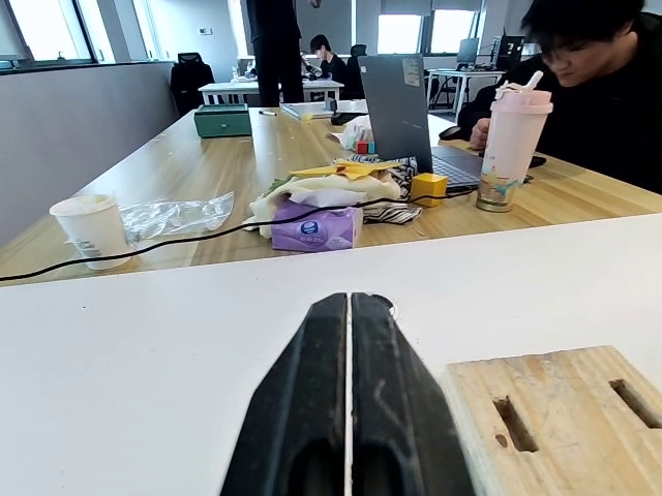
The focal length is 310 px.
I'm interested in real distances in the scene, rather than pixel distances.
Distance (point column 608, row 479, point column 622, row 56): 905 mm
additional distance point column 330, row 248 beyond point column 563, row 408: 245 mm
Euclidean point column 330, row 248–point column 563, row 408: 309 mm
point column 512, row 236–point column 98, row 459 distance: 506 mm
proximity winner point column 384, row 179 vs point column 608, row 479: point column 608, row 479
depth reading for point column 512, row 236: 449 mm
